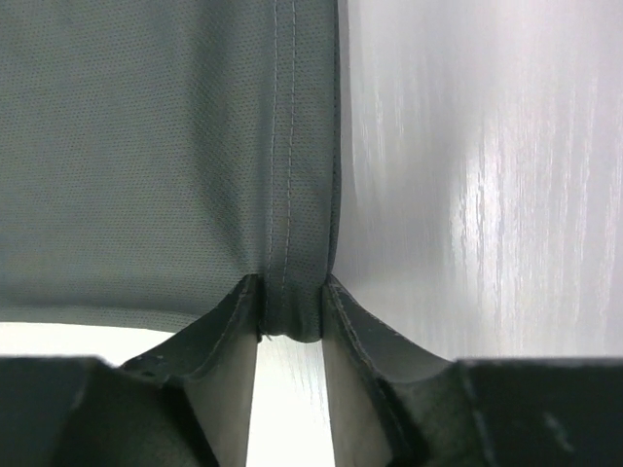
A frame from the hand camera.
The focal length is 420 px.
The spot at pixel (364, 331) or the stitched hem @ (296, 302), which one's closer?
Should be the spot at pixel (364, 331).
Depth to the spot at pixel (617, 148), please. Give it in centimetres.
11.9 centimetres from the camera.
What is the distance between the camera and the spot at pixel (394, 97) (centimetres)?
It's 12.8 centimetres away.
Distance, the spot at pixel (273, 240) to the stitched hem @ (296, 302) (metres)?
Straight line: 0.024 metres.
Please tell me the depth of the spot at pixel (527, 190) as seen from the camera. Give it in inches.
That's 5.0 inches.
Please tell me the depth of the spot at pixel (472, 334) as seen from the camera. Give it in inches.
It's 5.7 inches away.
